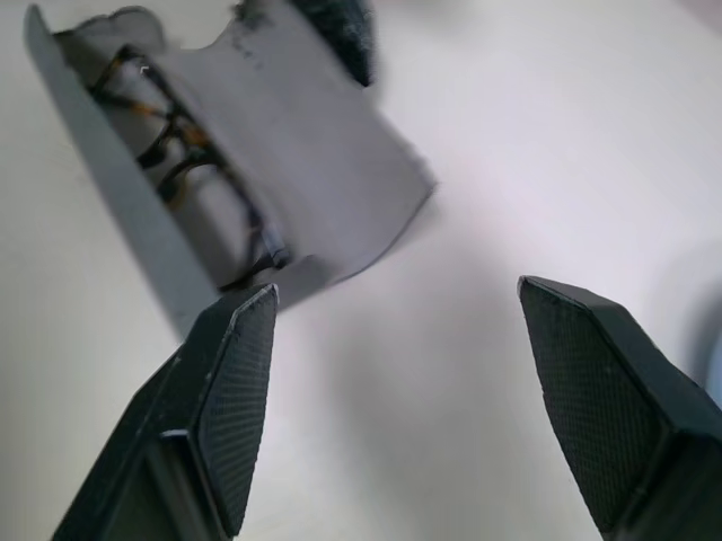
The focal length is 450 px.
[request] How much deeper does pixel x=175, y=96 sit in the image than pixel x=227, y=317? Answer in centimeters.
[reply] 14
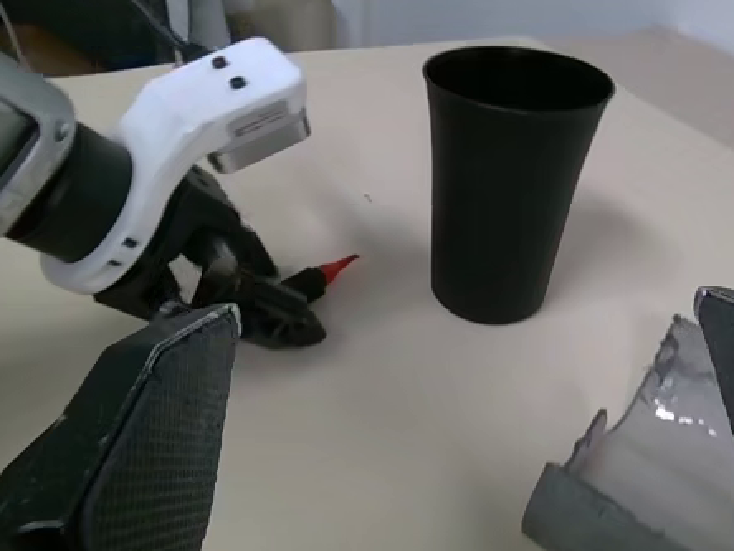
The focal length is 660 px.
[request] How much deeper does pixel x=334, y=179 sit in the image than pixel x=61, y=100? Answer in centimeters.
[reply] 21
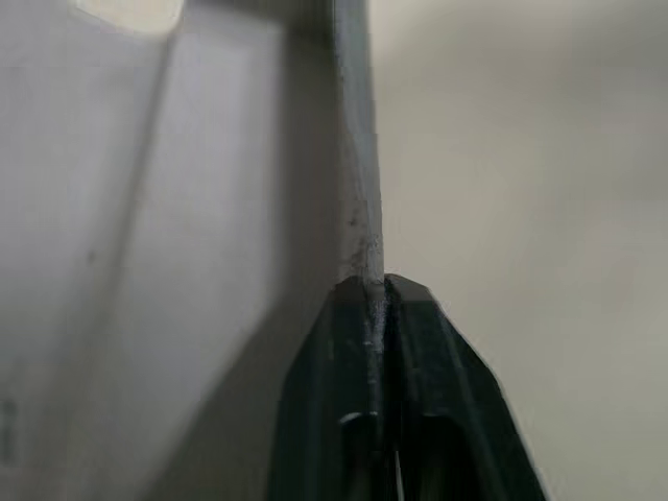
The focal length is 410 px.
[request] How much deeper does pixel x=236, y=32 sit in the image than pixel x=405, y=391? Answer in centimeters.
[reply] 9
